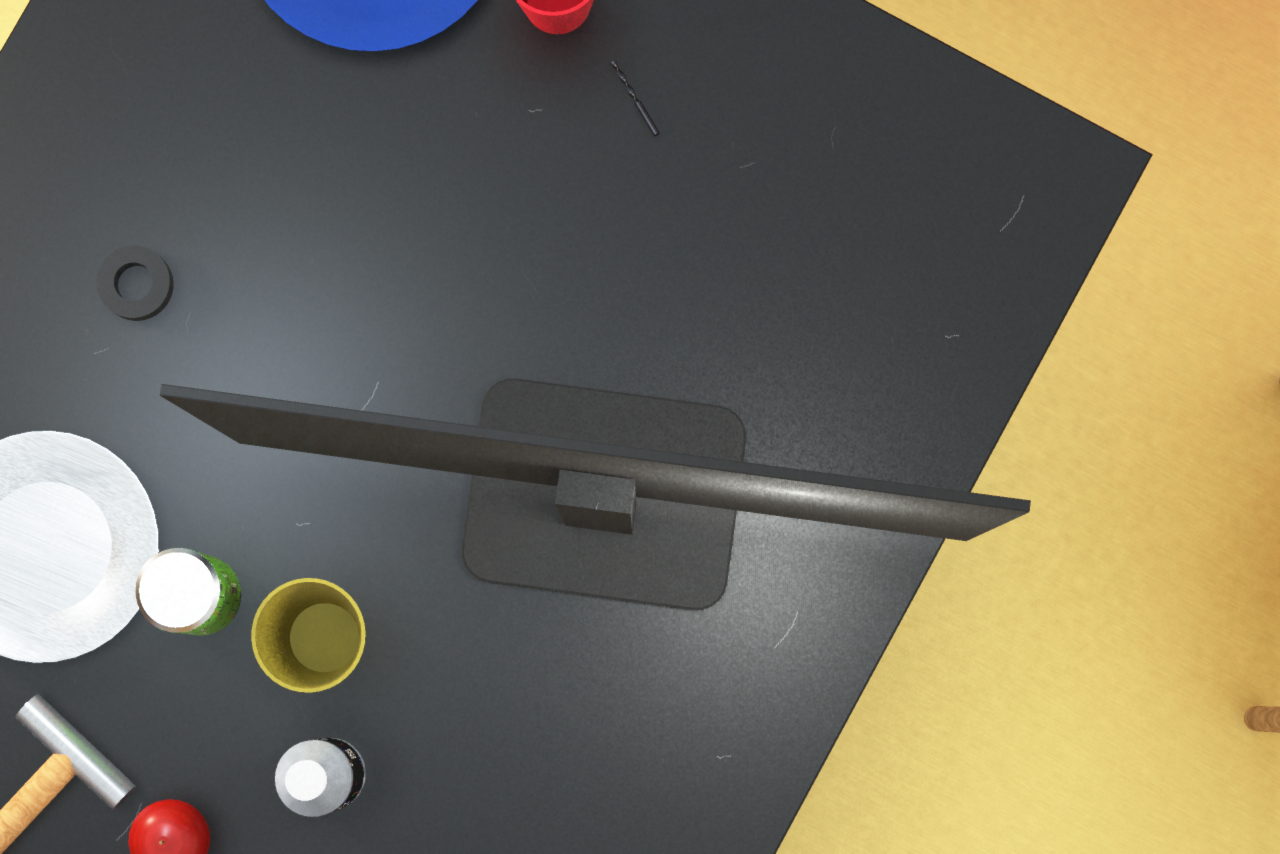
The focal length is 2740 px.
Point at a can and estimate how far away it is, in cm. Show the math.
Location: (187, 592)
Edge pixels: (182, 633), (194, 551)
Apparent span = √((194 − 182)² + (633 − 551)²) = 83 px
Real span ≈ 6.4 cm
Distance = focal length × real span / apparent span = 2740 × 6.4 / 83 = 211.3 cm
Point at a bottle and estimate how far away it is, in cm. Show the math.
Location: (320, 776)
Edge pixels: (311, 740), (329, 812)
Apparent span = √((329 − 311)² + (812 − 740)²) = 74 px
Real span ≈ 5.8 cm
Distance = focal length × real span / apparent span = 2740 × 5.8 / 74 = 214.8 cm
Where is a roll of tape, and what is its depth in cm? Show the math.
Location: (113, 275)
Edge pixels: (107, 256), (161, 309)
Apparent span = √((161 − 107)² + (309 − 256)²) = 76 px
Real span ≈ 6.3 cm
Distance = focal length × real span / apparent span = 2740 × 6.3 / 76 = 227.1 cm
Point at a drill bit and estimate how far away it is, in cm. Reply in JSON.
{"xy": [637, 101], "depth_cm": 228.6}
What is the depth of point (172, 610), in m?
2.13
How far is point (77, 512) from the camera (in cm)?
225.6
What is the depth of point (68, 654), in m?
2.23
